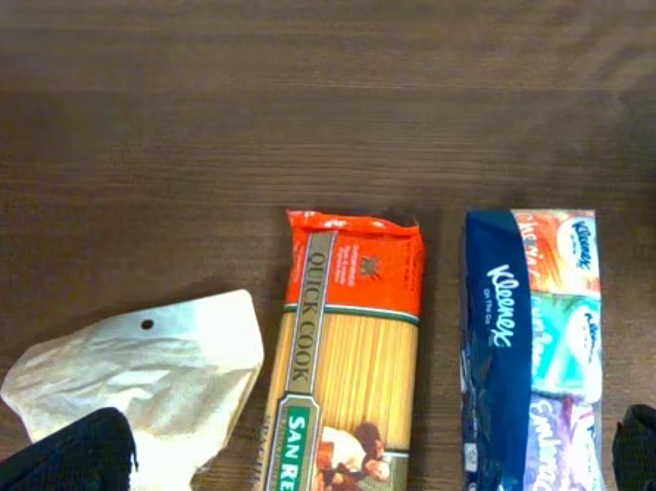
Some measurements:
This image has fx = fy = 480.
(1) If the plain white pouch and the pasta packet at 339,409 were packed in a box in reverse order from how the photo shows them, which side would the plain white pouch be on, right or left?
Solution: Right.
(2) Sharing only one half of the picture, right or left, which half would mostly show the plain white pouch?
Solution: Left.
